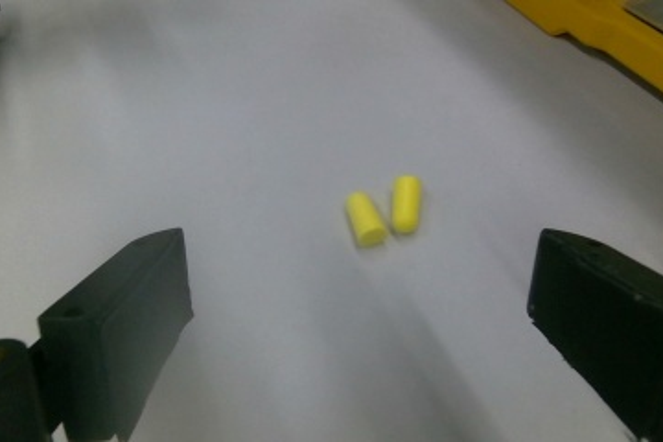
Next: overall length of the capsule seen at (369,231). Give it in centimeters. close to 2.3 cm
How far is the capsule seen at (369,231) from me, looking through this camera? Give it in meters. The capsule seen at (369,231) sits about 0.164 m away.
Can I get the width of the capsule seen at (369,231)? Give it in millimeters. Around 12 mm across.
